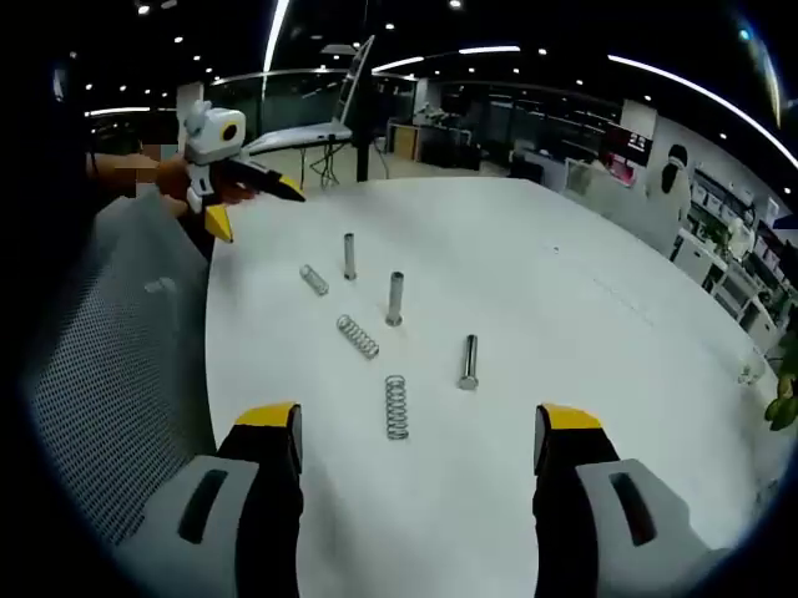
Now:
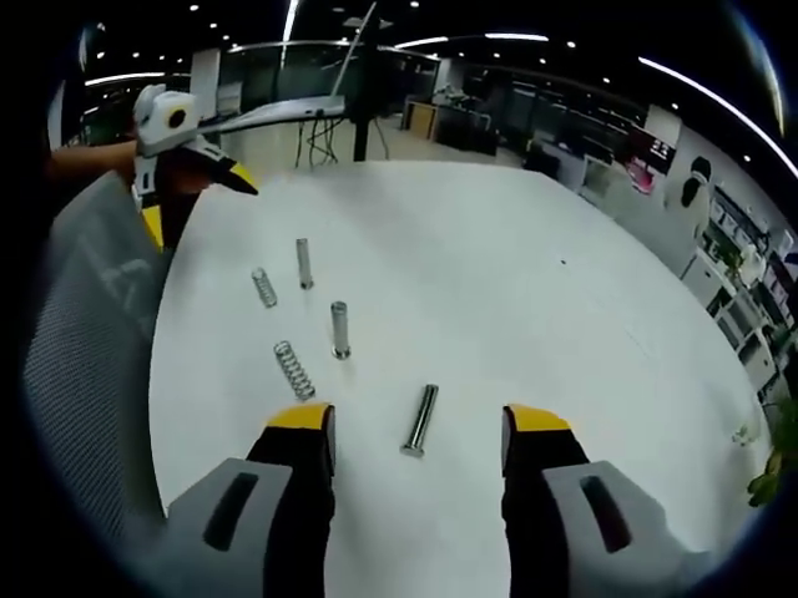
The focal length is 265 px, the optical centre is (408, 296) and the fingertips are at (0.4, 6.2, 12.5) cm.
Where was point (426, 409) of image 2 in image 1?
[471, 352]
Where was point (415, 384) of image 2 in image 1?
[458, 337]
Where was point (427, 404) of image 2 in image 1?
[470, 348]
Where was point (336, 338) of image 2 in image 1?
[390, 308]
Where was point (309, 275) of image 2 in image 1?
[353, 267]
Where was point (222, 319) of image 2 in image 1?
[279, 307]
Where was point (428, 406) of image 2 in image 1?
[472, 350]
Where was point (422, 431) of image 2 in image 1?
[471, 367]
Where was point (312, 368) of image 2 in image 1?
[373, 333]
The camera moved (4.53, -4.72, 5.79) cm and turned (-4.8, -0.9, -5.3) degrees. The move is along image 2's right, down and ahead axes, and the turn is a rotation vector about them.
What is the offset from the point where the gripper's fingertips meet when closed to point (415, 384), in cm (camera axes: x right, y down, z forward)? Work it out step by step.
Same point in image 1: (458, 337)
Lens distortion: small
Corrected for the turn = (458, 337) rotated by (4.8, 0.9, 5.3) degrees = (459, 319)
Shift in y = 319 - 384 = -65 px
Pixels from centre = 319 - 296 = 23 px
Depth = (focal length * move down - pixels from centre * move ahead) / shift = (265 * (-4.72) - 23 * 5.79) / (-65) = (-1250.8 - 133.17) / (-65) = -1383.97 / (-65) = 21.3 cm
Right of the camera: about 0.6 cm
Down from the camera: about 7.3 cm
From the fingertips = (right, down, depth) - fingertips = (0.6, 7.3, 21.3) - (0.4, 6.2, 12.5) = (0.2, 1.1, 8.8) cm
Between the fingers? no
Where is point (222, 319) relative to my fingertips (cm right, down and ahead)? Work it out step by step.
Same point in image 1: (279, 307)
Lens distortion: too large to triangulate
Estimated depth: about 21.9 cm
Right of the camera: about -18.7 cm
Down from the camera: about 2.3 cm
From the fingertips = (right, down, depth) - fingertips = (-18.7, 2.3, 21.9) - (0.4, 6.2, 12.5) = (-19.1, -3.9, 9.4) cm
Between the fingers? no
